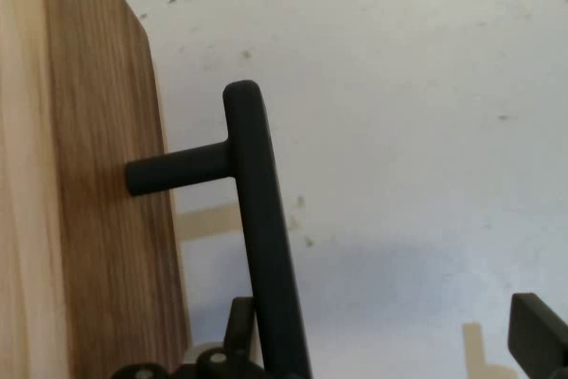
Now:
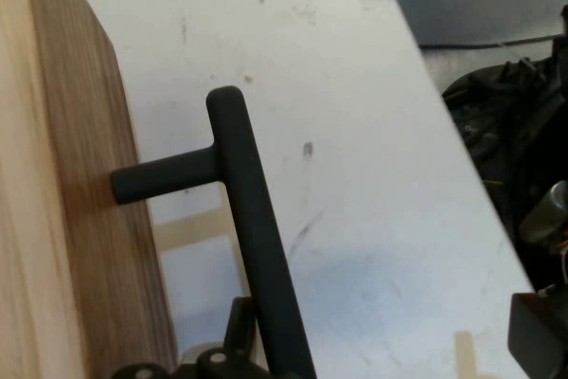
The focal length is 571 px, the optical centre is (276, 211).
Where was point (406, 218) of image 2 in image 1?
out of view
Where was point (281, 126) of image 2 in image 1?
out of view
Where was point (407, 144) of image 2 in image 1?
out of view
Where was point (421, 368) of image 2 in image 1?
out of view
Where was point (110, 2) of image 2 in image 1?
out of view
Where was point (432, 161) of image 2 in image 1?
out of view
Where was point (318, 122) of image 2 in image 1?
out of view
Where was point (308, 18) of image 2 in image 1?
out of view
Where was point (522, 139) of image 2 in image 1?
out of view
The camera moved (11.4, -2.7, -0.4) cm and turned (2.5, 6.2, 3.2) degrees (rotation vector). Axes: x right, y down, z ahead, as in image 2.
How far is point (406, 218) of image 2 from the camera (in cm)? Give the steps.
Match in image 1: out of view, so can't triangulate
Estimated depth ≈ 26.4 cm
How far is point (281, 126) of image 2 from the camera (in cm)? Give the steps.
Match in image 1: out of view, so can't triangulate
Estimated depth ≈ 28.3 cm
